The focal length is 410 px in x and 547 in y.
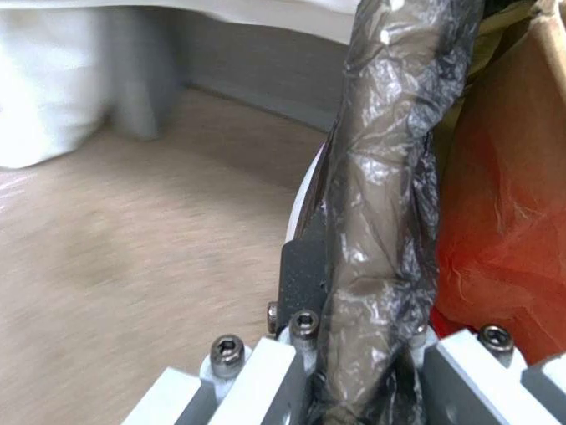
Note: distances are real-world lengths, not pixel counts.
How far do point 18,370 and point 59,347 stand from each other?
42mm

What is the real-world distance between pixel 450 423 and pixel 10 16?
0.47 metres

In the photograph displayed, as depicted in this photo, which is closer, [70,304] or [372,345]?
[372,345]

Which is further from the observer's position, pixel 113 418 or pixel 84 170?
pixel 84 170

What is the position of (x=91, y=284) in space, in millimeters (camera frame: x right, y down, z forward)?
(-237, 67, 518)

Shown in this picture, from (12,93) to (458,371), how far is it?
54.3 centimetres

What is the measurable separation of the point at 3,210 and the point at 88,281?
5.63 inches

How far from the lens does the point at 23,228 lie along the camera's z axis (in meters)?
0.54

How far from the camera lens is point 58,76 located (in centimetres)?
48.5

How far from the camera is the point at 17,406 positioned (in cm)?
45.1

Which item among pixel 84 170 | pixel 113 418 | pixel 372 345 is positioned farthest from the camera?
pixel 84 170

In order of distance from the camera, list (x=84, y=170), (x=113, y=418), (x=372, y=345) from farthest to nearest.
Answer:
1. (x=84, y=170)
2. (x=113, y=418)
3. (x=372, y=345)

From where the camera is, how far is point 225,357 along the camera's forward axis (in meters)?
0.10

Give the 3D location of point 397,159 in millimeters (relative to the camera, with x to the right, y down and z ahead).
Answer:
(28, -10, 100)

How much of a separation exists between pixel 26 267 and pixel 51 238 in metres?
0.04

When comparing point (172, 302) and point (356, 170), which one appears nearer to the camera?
point (356, 170)

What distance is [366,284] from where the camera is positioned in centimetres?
9.8

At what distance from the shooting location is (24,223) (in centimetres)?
54.0

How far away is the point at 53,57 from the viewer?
1.508 ft

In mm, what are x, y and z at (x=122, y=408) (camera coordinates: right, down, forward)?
(-174, 159, 454)

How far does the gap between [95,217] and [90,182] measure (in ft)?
0.14

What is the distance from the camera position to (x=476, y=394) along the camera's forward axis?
80 mm

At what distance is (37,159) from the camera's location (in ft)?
1.86
